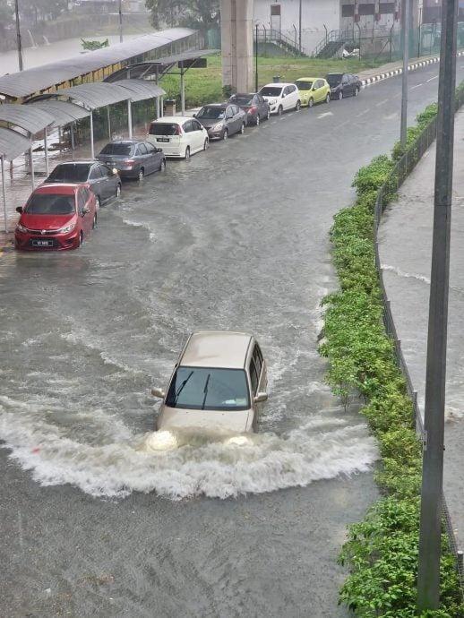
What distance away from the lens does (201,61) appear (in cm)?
4734

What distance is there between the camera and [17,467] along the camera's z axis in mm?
13078

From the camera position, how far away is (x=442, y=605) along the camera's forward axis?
8836mm

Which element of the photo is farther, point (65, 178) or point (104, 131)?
point (104, 131)

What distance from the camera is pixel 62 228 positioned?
24266 millimetres

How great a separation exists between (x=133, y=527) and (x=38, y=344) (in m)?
7.33

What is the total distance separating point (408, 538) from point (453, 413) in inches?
214

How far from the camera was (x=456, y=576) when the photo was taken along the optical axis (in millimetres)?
9133

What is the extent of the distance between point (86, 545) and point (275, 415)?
4.59 m

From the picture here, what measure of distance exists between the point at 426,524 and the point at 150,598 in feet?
10.1

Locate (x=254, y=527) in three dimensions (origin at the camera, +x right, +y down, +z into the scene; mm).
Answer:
(269, 2578, 11406)

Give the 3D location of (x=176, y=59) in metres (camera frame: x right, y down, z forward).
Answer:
(-2.46, -10.96, 42.56)

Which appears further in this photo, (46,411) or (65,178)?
(65,178)

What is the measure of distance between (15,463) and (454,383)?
732 centimetres

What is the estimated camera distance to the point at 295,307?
20.3 meters

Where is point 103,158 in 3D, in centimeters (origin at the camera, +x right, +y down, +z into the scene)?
(-431, -506, 3247)

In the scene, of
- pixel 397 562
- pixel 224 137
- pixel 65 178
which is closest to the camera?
pixel 397 562

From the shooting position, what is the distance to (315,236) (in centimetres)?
2625

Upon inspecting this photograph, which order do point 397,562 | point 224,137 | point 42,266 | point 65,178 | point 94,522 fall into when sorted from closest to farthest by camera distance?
point 397,562 → point 94,522 → point 42,266 → point 65,178 → point 224,137

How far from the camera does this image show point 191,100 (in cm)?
5359

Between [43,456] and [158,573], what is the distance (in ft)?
11.6

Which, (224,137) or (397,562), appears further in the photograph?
(224,137)

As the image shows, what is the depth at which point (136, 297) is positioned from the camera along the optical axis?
20.9 metres
